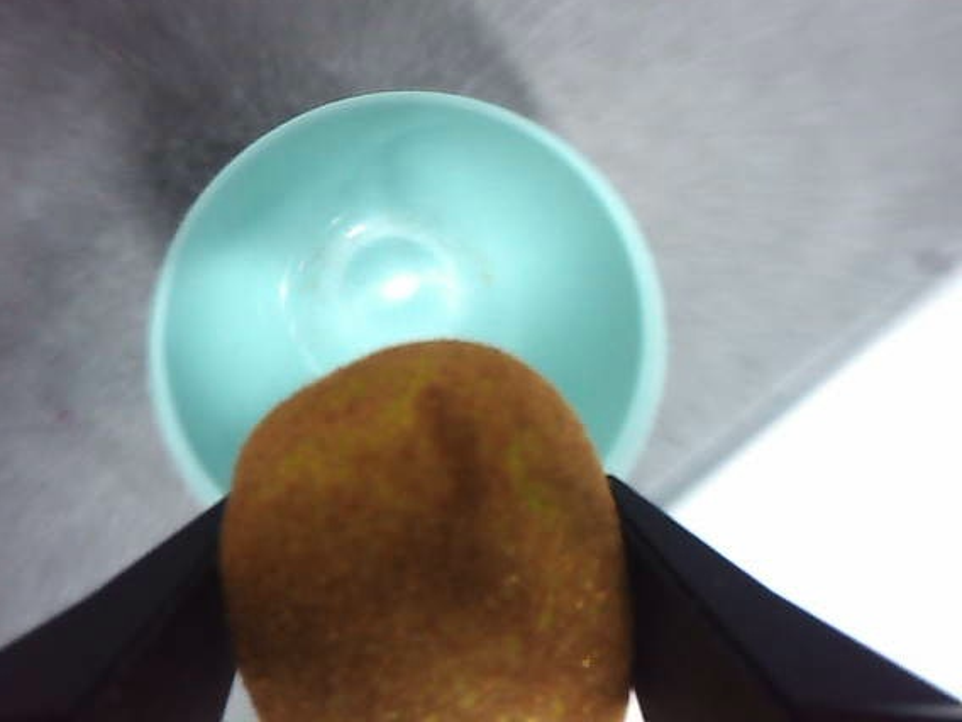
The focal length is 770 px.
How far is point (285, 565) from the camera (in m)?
0.09
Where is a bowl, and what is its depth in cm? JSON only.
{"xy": [392, 217], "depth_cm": 22.8}
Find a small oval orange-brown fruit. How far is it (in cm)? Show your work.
Location: (422, 548)
Opposite edges: (224, 531), (619, 531)
Span in the image = 619 - 224 = 395 px
True span: about 4.9 cm
Depth = focal length * true span / span in the image = 770 * 4.9 / 395 = 9.6 cm
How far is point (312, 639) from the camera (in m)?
0.09
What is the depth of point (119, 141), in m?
0.22
